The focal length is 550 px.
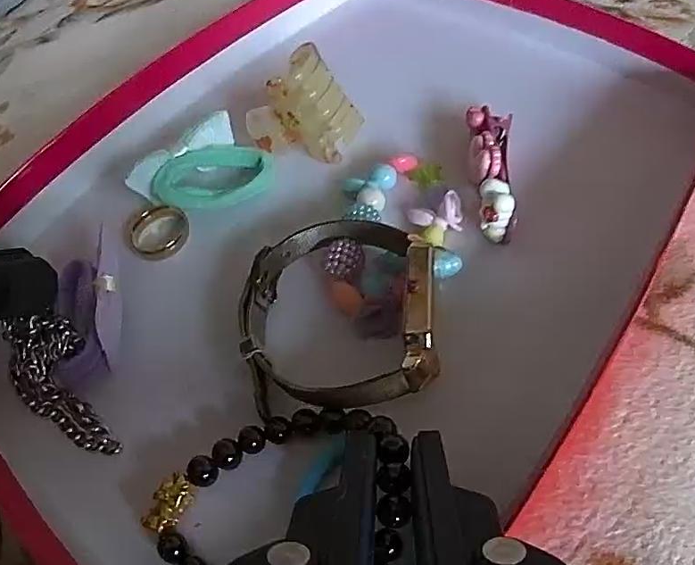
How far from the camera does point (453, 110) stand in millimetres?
214

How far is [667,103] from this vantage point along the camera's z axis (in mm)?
199

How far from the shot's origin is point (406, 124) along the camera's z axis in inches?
8.37

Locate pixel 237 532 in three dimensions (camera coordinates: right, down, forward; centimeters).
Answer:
(-2.9, 6.4, 12.9)

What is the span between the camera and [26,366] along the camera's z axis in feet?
0.537

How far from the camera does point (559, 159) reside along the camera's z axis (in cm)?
19.0

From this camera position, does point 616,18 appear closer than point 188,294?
No

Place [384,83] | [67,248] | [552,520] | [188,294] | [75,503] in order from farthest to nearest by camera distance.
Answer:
[384,83] → [67,248] → [188,294] → [75,503] → [552,520]

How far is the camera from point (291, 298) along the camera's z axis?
169 mm

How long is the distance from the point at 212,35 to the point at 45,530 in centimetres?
21.5

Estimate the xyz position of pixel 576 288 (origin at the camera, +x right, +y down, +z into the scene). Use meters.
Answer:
(0.068, 0.002, 0.154)

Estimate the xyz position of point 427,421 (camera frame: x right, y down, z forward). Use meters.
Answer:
(0.021, 0.036, 0.138)

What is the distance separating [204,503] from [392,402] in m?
0.058

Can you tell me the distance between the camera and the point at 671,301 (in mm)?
150

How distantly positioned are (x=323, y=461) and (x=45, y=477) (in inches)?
3.61

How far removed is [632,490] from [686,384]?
38 mm

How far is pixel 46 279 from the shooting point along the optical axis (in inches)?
6.50

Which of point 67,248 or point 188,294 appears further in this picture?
point 67,248

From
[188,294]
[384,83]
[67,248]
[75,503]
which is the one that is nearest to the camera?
[75,503]

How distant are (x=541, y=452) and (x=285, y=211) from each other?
0.118 metres

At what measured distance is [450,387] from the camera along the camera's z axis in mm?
143

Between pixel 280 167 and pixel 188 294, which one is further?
pixel 280 167

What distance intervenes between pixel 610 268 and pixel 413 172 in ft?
0.248
